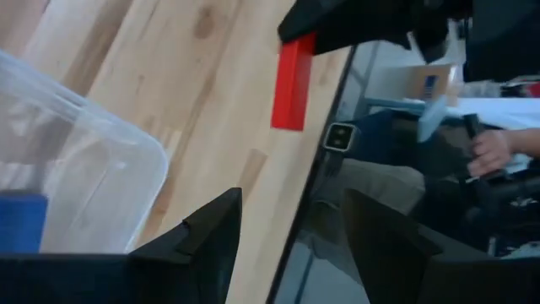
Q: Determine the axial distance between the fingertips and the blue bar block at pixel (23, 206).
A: Looks like 2.5 in.
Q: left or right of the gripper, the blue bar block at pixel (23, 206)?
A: Left!
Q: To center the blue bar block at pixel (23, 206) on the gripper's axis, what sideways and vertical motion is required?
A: It's 7.1 in to the left and 1.6 in down.
